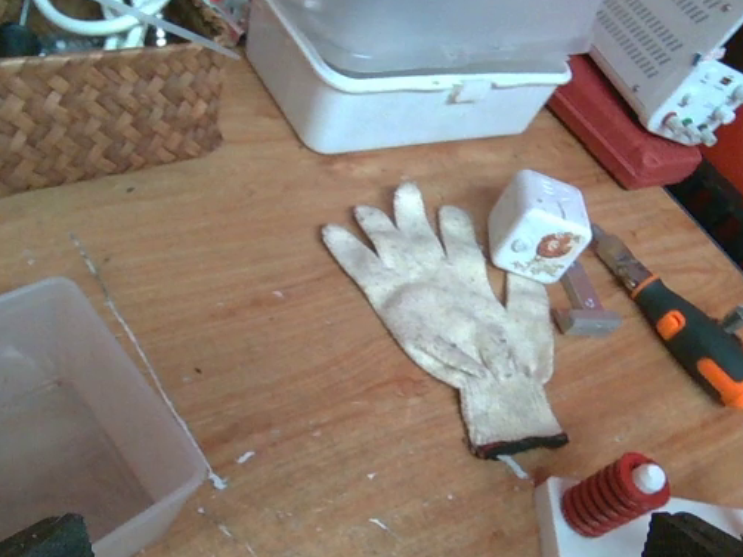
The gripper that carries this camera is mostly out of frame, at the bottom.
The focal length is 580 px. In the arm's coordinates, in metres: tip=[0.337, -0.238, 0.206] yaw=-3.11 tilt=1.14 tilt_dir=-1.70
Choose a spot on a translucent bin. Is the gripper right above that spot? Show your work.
Translucent bin: at (11, 407)
Spot straight below the gripper: below the picture
Offset right in the picture ≈ -0.117 m
Offset up in the picture ≈ 0.110 m
Picture right, in the arm's axes = (cos(yaw), sin(yaw)) = (cos(-3.11), sin(-3.11)) = (-1.000, -0.032)
Picture up, in the arm's axes = (-sin(yaw), cos(yaw)) = (0.032, -1.000)
Move = offset right * picture right + offset up * picture up = -0.117 * (-1.000, -0.032) + 0.110 * (0.032, -1.000) = (0.121, -0.106) m
New position = tip + move = (0.337, -0.238) + (0.121, -0.106) = (0.458, -0.344) m
Distance to move = sqrt(0.121^2 + (-0.106)^2) = 0.161 m
Lined up (within 0.02 m)? 0.161 >= 0.02, so no
